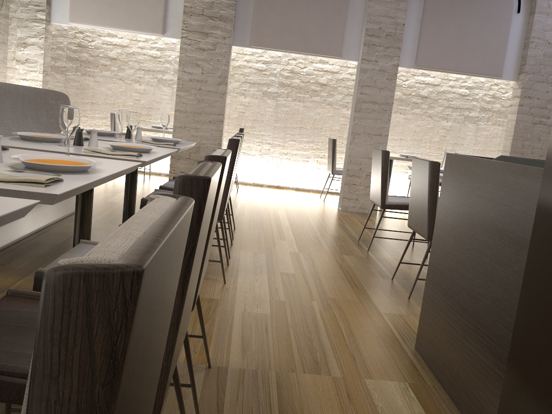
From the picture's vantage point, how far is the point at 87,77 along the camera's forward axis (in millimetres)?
7325

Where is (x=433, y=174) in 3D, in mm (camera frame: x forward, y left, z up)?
(3014, -992, 79)

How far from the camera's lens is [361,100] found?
6086mm

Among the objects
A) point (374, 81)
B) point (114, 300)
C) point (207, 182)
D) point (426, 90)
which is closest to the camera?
point (114, 300)

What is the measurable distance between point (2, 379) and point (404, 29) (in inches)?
235

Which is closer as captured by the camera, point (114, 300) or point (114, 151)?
point (114, 300)

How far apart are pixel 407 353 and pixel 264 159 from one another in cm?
552

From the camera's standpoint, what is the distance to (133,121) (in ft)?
10.2

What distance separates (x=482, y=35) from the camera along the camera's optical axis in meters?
6.12

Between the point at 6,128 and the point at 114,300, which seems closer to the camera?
the point at 114,300

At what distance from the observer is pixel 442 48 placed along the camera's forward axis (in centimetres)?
612

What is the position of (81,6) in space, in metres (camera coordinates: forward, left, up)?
(5.85, 2.38, 2.21)

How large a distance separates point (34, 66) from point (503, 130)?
6916 millimetres

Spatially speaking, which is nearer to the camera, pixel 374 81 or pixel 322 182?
pixel 374 81

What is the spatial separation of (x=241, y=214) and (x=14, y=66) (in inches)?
129

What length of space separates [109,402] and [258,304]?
7.84 ft

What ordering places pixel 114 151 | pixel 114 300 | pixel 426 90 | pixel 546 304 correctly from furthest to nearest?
pixel 426 90 → pixel 114 151 → pixel 546 304 → pixel 114 300

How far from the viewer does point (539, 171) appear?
1515mm

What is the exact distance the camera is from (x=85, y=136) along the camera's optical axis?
12.0 feet

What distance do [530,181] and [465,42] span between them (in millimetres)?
5171

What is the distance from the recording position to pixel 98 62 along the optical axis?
7.30 meters

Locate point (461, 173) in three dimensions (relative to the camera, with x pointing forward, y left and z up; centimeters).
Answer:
(207, -80, 6)

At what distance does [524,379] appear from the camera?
53 centimetres
